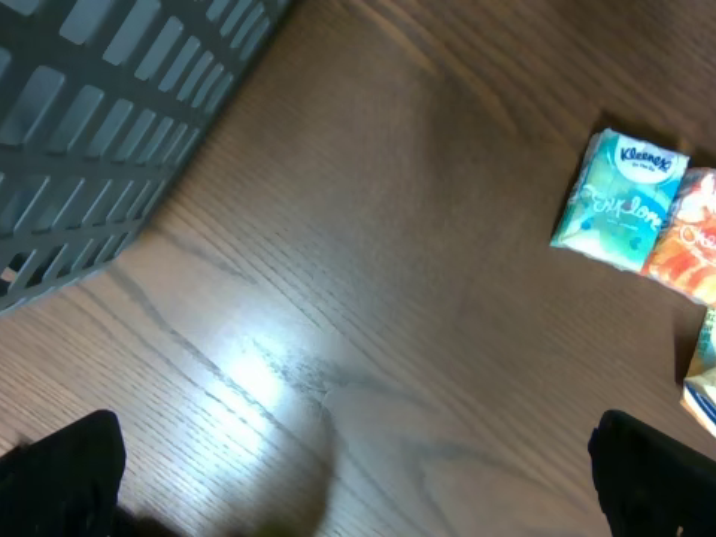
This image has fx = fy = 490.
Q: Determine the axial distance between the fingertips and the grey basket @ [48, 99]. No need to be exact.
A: 9 cm
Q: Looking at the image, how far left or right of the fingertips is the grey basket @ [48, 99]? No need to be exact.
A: 10 cm to the left
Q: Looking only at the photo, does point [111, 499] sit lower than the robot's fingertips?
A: yes
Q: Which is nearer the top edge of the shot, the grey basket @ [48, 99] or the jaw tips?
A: the grey basket @ [48, 99]
